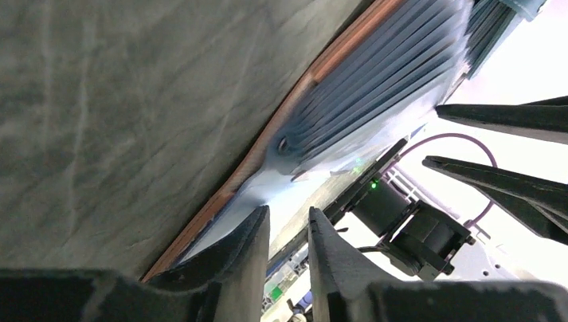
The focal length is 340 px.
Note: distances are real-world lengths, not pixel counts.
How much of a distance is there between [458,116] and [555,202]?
4.6 centimetres

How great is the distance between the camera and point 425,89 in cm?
9.6

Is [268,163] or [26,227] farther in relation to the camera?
[268,163]

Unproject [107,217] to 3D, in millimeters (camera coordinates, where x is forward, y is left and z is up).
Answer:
(75, 38, -12)

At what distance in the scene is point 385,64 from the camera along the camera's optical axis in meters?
0.094

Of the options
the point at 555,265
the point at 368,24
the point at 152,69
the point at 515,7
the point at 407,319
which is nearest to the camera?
the point at 407,319

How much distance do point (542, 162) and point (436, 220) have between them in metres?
0.293

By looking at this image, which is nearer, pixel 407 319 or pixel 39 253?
pixel 407 319

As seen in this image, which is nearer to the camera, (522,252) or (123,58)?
(123,58)

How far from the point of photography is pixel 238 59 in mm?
70

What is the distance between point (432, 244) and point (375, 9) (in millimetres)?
373

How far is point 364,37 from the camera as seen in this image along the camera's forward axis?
9.7cm

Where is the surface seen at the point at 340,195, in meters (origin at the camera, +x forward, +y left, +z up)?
(0.425, -0.071, -0.043)

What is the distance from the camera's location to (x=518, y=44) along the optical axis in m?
0.491

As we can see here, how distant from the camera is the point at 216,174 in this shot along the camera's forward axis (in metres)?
0.101

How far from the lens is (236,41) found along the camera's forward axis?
0.065m

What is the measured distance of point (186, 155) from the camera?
0.081 meters

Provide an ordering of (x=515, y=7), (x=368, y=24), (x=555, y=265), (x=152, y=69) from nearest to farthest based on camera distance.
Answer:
1. (x=152, y=69)
2. (x=368, y=24)
3. (x=515, y=7)
4. (x=555, y=265)

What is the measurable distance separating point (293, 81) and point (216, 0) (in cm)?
4.3

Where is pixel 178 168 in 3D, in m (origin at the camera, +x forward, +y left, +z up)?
(0.083, 0.025, -0.002)

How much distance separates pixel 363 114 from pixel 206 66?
50mm

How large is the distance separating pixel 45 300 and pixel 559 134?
0.154 metres

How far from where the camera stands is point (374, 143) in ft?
0.392
